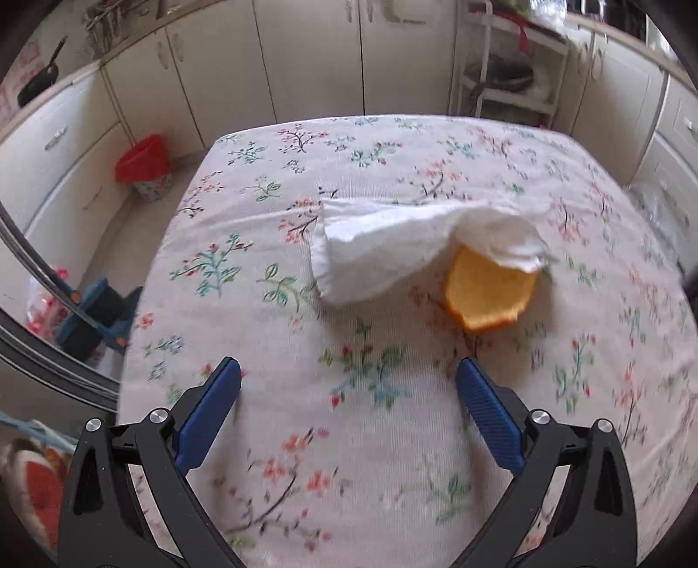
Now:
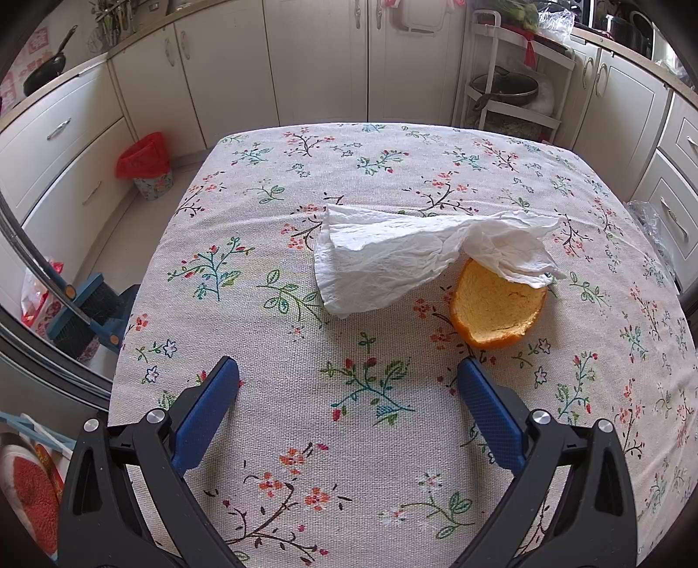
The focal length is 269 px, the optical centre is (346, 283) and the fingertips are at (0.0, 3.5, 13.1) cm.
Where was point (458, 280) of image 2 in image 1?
[451, 266]
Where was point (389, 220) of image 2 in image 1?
[382, 211]
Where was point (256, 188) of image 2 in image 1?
[253, 185]
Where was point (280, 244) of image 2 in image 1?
[277, 239]
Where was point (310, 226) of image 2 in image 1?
[306, 220]
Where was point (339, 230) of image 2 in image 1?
[333, 222]
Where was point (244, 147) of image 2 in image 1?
[240, 146]
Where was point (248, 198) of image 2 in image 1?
[245, 196]
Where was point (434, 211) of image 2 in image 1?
[427, 200]
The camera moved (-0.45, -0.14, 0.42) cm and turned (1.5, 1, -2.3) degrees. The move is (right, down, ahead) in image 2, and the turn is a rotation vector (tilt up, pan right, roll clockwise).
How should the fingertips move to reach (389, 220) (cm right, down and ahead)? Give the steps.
Same point in image 1: (382, 211)
Lens distortion: small
Corrected for the turn = (382, 211) rotated by (-1.5, -1, 2.3) degrees = (380, 220)
Disparity in x = 380 - 389 = -9 px, too small to triangulate
Depth ≈ 15.1 cm
Right of the camera = (x - centre x) · depth / focal length = (389 - 346) · 15.1 / 269 = 2.4 cm
Down from the camera = (y - centre y) · depth / focal length = (220 - 283) · 15.1 / 269 = -3.5 cm
Offset = (right, down, depth) - fingertips = (2.4, -3.5, 15.1) - (0.0, 3.5, 13.1) = (2.4, -7.0, 2.0) cm
Would closing now pinch that exact spot? no
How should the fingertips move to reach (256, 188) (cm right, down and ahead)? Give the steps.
Same point in image 1: (253, 185)
Lens distortion: small
Corrected for the turn = (253, 185) rotated by (-1.5, -1, 2.3) degrees = (252, 189)
Disparity in x = 252 - 256 = -4 px, too small to triangulate
Depth ≈ 18.6 cm
Right of the camera ≈ -6.8 cm
Down from the camera ≈ -7.2 cm
Offset = (right, down, depth) - fingertips = (-6.8, -7.2, 18.6) - (0.0, 3.5, 13.1) = (-6.8, -10.7, 5.5) cm
Would closing now pinch that exact spot? no
